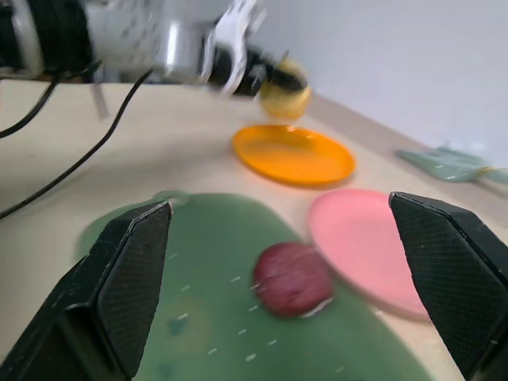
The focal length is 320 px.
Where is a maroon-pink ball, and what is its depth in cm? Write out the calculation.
Position in the image: (294, 285)
Opposite edges: (274, 245), (308, 312)
Size in the image = √((308 − 274)² + (312 − 245)²) = 75 px
Actual size ≈ 5.6 cm
Distance = focal length × actual size / size in the image = 320 × 5.6 / 75 = 23.9 cm
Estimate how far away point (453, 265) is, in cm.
7.0
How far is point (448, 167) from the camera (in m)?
0.553
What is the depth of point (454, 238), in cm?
7.0
